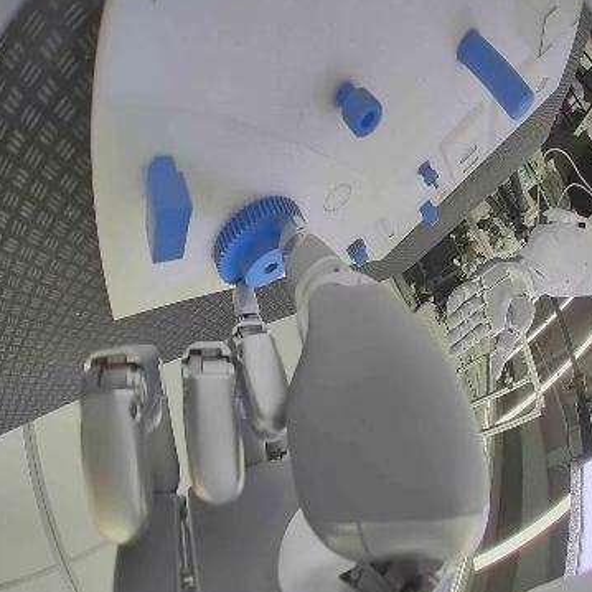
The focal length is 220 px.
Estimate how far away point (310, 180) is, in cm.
12.0
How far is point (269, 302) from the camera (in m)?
0.27
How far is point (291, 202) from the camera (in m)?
0.12
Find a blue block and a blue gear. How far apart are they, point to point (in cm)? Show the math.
Blue block: pixel (169, 195), depth ~ 5.7 cm
Blue gear: pixel (248, 244), depth ~ 11.6 cm
Offset across the image ~ 1.2 cm
Depth offset = 11.6 - 5.7 = 5.9 cm
Straight-line distance = sqrt(offset across the image**2 + depth offset**2) = sqrt(1.2**2 + 5.9**2) = 6.0 cm
